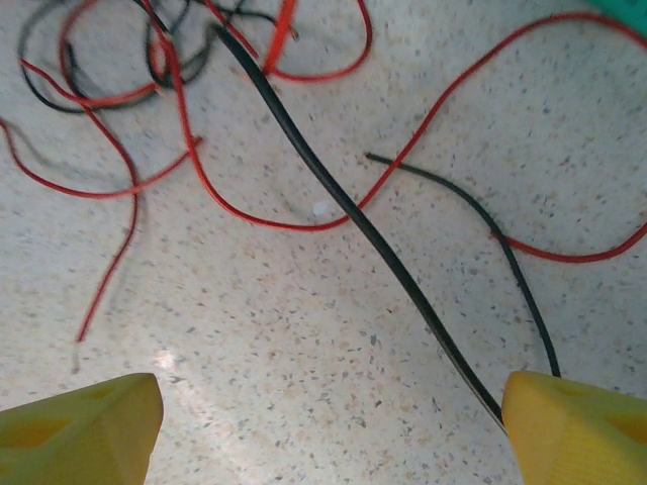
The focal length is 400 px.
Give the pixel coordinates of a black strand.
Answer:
[334, 192]

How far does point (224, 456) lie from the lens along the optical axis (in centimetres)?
19.3

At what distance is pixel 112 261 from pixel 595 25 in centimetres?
28.8

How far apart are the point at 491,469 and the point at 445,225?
0.111 m

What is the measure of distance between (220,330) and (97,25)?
225 mm

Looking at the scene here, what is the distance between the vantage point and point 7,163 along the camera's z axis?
10.07 inches

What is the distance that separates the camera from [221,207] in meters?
0.220

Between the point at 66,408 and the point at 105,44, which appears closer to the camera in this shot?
the point at 66,408

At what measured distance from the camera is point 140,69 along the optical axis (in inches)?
9.84

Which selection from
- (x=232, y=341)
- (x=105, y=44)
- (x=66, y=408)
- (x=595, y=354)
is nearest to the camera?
(x=66, y=408)

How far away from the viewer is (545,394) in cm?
7.7

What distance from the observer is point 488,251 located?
0.189 metres

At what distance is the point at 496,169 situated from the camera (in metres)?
0.196

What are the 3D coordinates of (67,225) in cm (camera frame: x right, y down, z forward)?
(-15.6, -1.3, 23.7)

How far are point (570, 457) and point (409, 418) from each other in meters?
0.120

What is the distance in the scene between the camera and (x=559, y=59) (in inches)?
7.88

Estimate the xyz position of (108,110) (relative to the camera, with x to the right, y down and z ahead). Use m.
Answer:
(-0.137, -0.086, 0.248)

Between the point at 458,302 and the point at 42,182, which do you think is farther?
the point at 42,182
